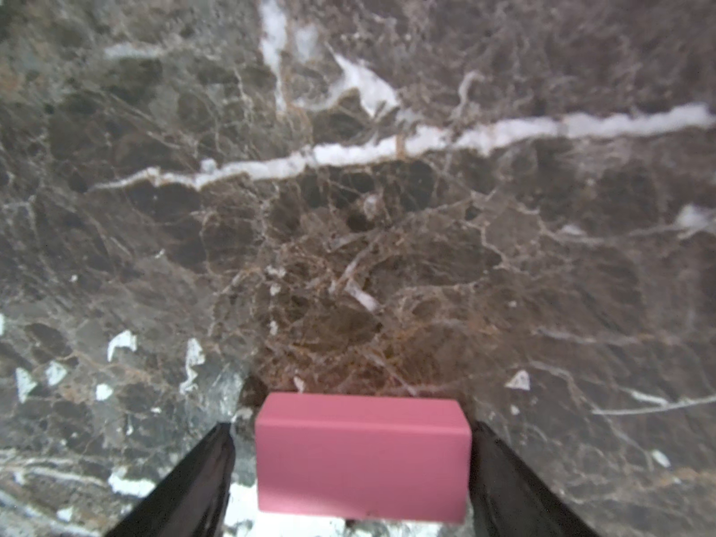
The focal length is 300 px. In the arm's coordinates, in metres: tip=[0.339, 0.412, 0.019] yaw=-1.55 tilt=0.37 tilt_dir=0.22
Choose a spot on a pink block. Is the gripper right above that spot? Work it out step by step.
Pink block: at (358, 457)
Where the gripper would land: (349, 440)
Offset right in the picture ≈ 0.004 m
Offset up in the picture ≈ 0.003 m
Picture right, in the arm's axes = (cos(yaw), sin(yaw)) = (cos(-1.55), sin(-1.55)) = (0.021, -1.000)
Picture up, in the arm's axes = (-sin(yaw), cos(yaw)) = (1.000, 0.021)
Move = offset right × picture right + offset up × picture up = 0.004 × (0.021, -1.000) + 0.003 × (1.000, 0.021) = (0.003, -0.004) m
Target = tip + move = (0.339, 0.412) + (0.003, -0.004) = (0.342, 0.408) m
Length of the move = √(0.003² + (-0.004)²) = 0.005 m
Lined up (within 0.02 m)? 0.005 < 0.02, so yes
